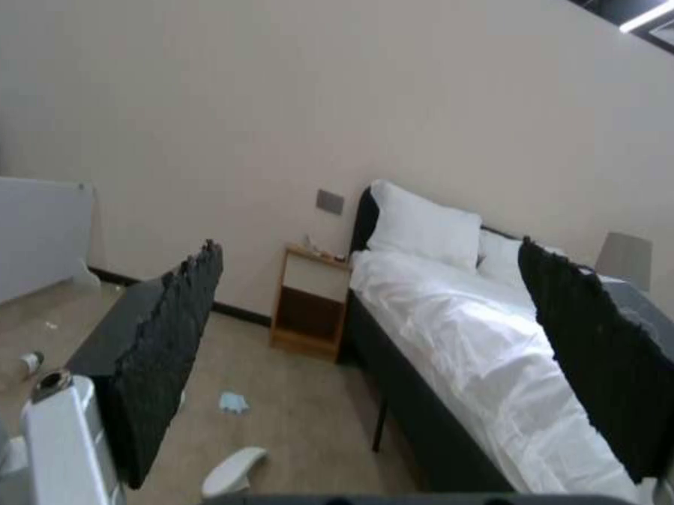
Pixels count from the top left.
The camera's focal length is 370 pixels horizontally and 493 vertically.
<question>Range to the spot at pixel (169, 91)? I need it in m. Digits only.</question>
<answer>2.16</answer>
<question>Give me the range from the camera to the spot at pixel (83, 84). I need it in m. Digits only.</question>
<answer>2.08</answer>
<question>What's the range from the camera to the spot at pixel (537, 165)? I need it in m. Digits only.</question>
<answer>2.56</answer>
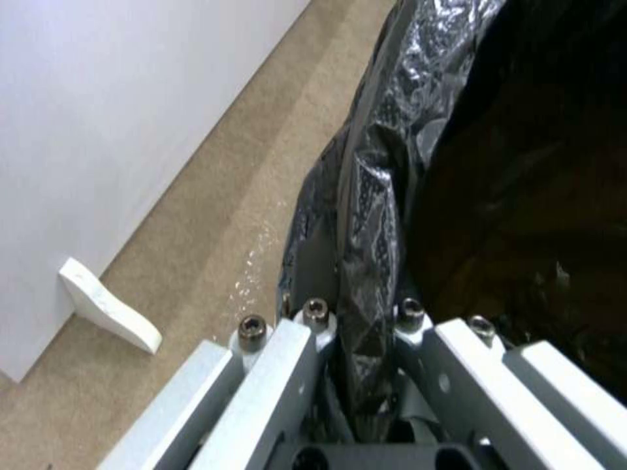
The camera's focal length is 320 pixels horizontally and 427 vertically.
<question>Range to the spot at pixel (67, 307)? I need it in m. Digits only.</question>
<answer>0.50</answer>
<question>Give me the range from the camera to the spot at pixel (155, 315). I need it in m. Digits only.</question>
<answer>0.56</answer>
<question>What's the range from the camera to the spot at pixel (104, 224)? I need it in m. Digits only.</question>
<answer>0.52</answer>
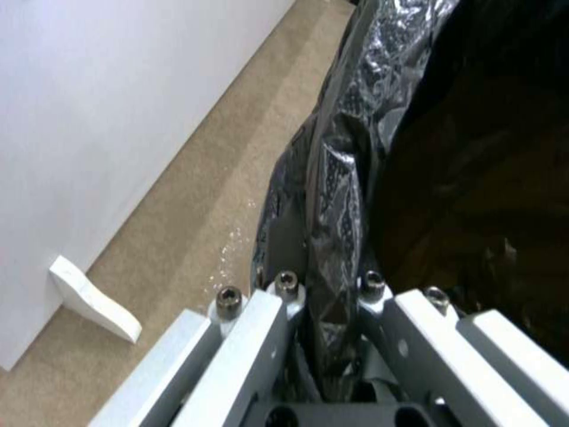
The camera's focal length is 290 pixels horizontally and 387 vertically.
<question>Range to the spot at pixel (132, 280)? I need it in m. Digits only.</question>
<answer>0.58</answer>
<question>Give me the range from the camera to the spot at pixel (44, 165). I need it in m. Digits only.</question>
<answer>0.39</answer>
<question>What's the range from the camera to the spot at pixel (101, 67)? I need it in m. Digits only.</question>
<answer>0.43</answer>
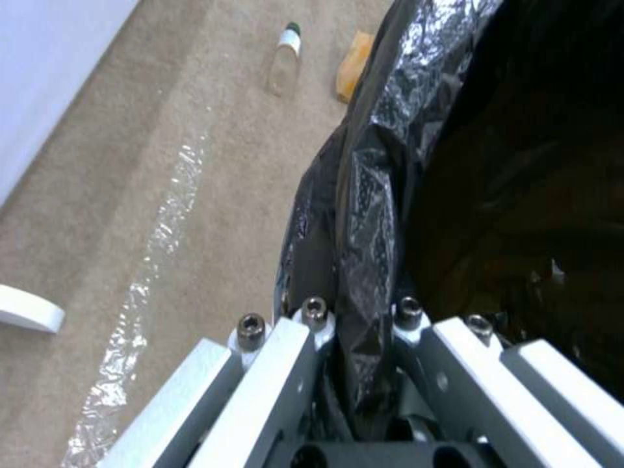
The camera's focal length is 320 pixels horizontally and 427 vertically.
<question>Range to the spot at pixel (106, 176)? I need it in m. Digits only.</question>
<answer>0.56</answer>
<question>Give me the range from the camera to the spot at pixel (195, 186). I need it in m. Digits only.</question>
<answer>0.60</answer>
<question>What's the range from the camera to the spot at pixel (28, 210)? I need it in m. Digits only.</question>
<answer>0.50</answer>
